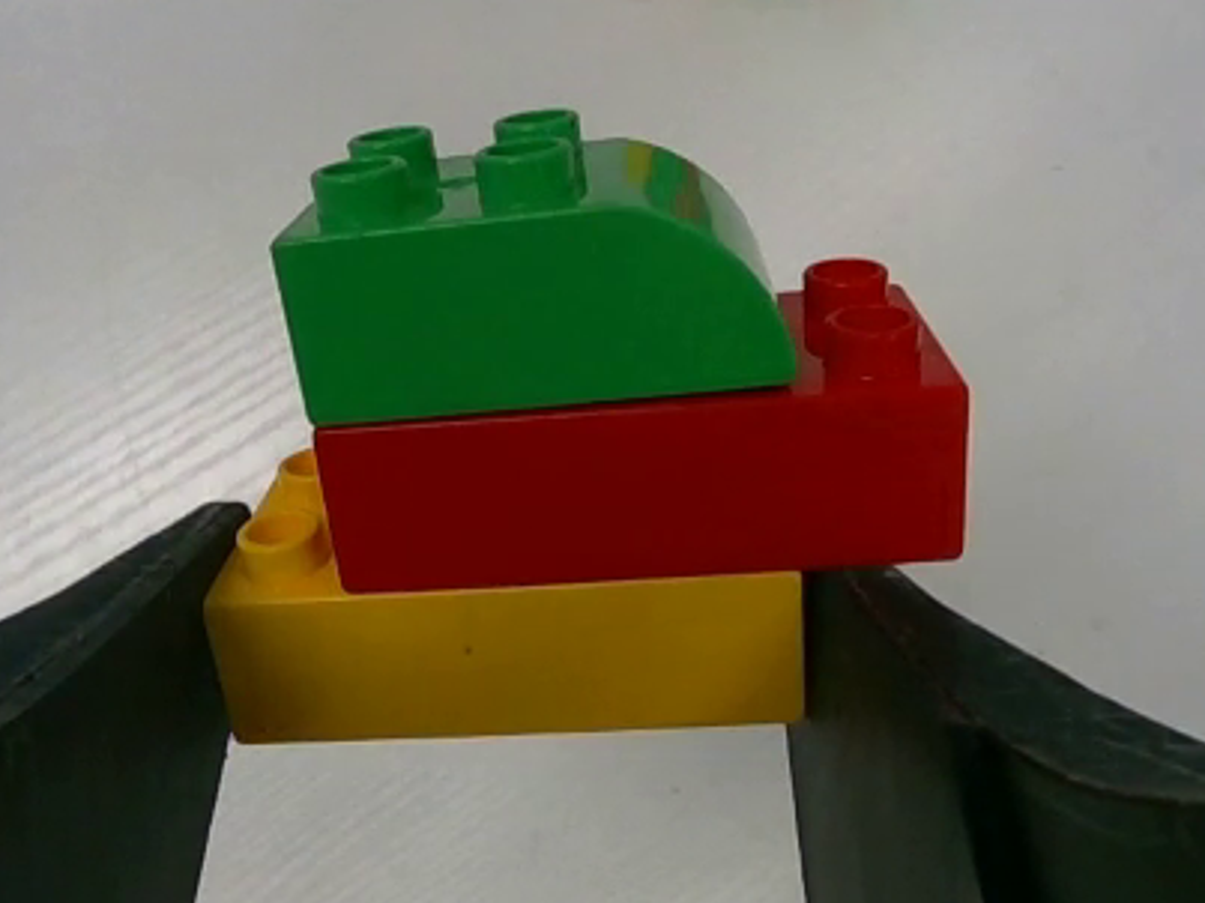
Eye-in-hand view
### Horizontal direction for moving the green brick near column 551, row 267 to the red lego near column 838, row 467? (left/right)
right

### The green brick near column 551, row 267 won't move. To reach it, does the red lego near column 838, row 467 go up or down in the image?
up

